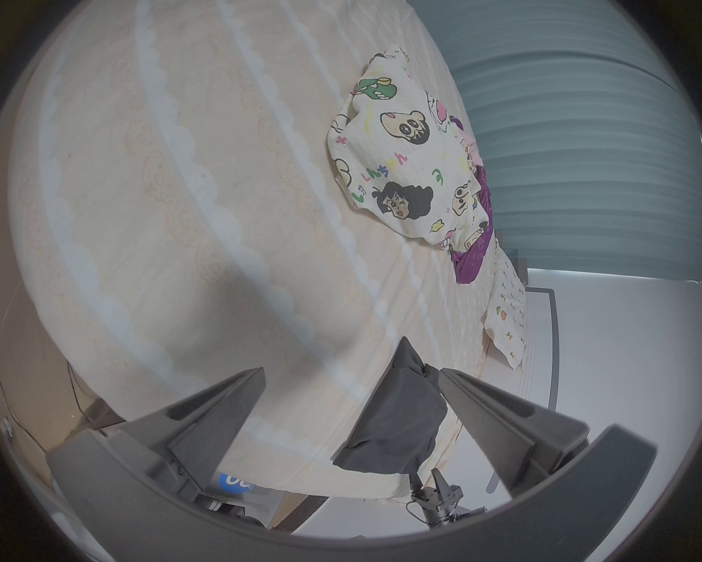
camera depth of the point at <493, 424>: 0.047 meters
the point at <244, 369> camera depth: 0.105 meters
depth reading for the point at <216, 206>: 0.090 meters
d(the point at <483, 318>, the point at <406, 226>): 0.788 meters
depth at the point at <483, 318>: 0.735 meters
